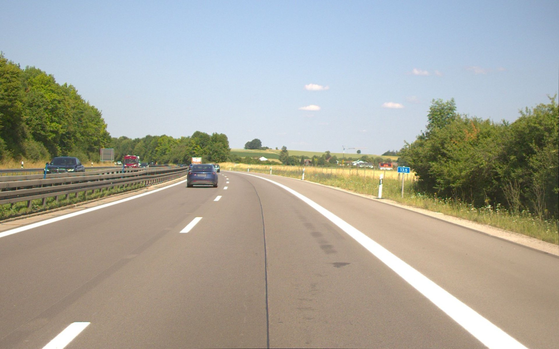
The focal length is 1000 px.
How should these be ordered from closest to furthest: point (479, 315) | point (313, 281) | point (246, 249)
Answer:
point (479, 315) < point (313, 281) < point (246, 249)

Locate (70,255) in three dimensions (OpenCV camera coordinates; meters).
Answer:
(-3.30, 1.34, 15.91)

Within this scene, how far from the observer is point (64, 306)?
34.1ft

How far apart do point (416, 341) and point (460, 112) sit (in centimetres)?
3876

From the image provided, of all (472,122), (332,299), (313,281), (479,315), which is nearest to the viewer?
(479,315)

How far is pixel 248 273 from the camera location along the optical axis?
13649 millimetres

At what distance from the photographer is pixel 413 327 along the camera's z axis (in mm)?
9185

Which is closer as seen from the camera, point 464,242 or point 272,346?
point 272,346

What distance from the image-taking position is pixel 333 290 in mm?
11798

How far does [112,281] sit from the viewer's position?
12471 millimetres

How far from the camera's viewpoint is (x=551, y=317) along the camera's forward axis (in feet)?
32.4

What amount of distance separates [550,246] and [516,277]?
5785 millimetres

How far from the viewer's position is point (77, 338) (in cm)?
849

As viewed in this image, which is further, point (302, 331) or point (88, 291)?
point (88, 291)

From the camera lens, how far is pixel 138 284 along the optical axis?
40.1ft

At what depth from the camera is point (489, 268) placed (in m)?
14.4

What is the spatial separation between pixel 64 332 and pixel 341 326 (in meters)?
2.49

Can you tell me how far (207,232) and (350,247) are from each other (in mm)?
4591

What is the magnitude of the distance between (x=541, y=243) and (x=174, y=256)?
7.87 meters

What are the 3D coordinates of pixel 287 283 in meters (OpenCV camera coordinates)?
(0.12, 1.40, 12.46)

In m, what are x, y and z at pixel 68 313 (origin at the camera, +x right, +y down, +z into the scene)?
(-2.08, 1.41, 9.91)

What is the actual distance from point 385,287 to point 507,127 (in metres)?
23.8
